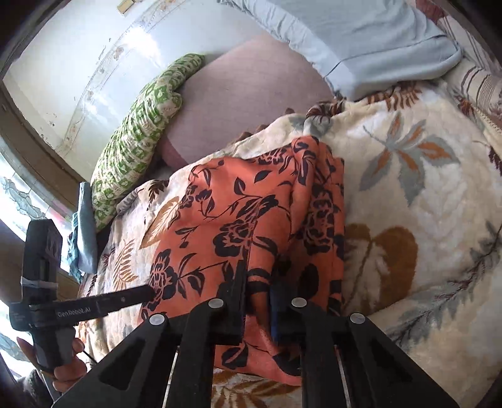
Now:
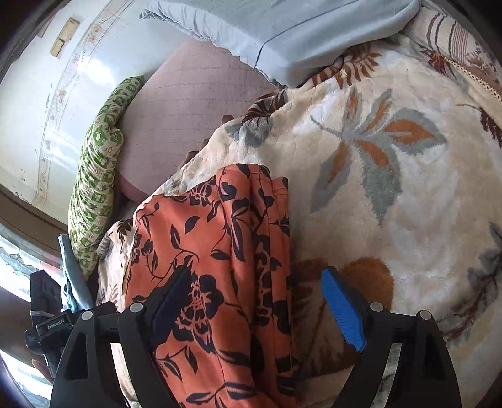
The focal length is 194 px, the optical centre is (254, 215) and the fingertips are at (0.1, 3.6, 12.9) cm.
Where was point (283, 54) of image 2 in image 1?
[355, 73]
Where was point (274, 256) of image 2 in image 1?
[336, 204]
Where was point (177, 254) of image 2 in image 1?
[238, 199]
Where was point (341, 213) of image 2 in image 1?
[381, 195]
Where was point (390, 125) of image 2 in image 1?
[421, 144]
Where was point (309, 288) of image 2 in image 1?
[354, 245]
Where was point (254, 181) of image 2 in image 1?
[322, 153]
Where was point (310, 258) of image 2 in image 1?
[356, 223]
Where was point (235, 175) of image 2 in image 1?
[310, 141]
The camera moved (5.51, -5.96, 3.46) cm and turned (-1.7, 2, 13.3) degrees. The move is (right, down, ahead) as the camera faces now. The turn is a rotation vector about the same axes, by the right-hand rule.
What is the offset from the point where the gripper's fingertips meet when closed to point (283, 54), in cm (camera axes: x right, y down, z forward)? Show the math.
In image 1: (355, 73)
Lens distortion: too large to triangulate
Estimated depth ≈ 16.5 cm
Right of the camera ≈ 3.4 cm
Down from the camera ≈ -18.7 cm
From the fingertips = (right, down, depth) - fingertips = (3.4, -18.7, 16.5) - (0.1, 3.6, 12.9) = (3.3, -22.3, 3.6) cm
Between the fingers? no
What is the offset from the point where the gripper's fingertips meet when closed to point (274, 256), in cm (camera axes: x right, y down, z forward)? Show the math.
In image 1: (336, 204)
Lens distortion: small
With the camera's turn undone = (336, 204) rotated by (1.7, -2, -13.3) degrees = (323, 181)
Disparity in y = 181 - 256 = -75 px
Pixels from centre = 181 - 215 = -34 px
Depth = (focal length · move down - pixels from centre · move ahead) / disparity = (194 · (-5.96) - (-34) · 3.46) / (-75) = (-1156.24 - (-117.64)) / (-75) = -1038.6 / (-75) = 13.8 cm
Right of the camera = (x - centre x) · depth / focal length = (274 - 254) · 13.8 / 194 = 1.4 cm
Down from the camera = (y - centre y) · depth / focal length = (256 - 215) · 13.8 / 194 = 2.9 cm
From the fingertips = (right, down, depth) - fingertips = (1.4, 2.9, 13.8) - (0.1, 3.6, 12.9) = (1.3, -0.7, 0.9) cm
Between the fingers? maybe
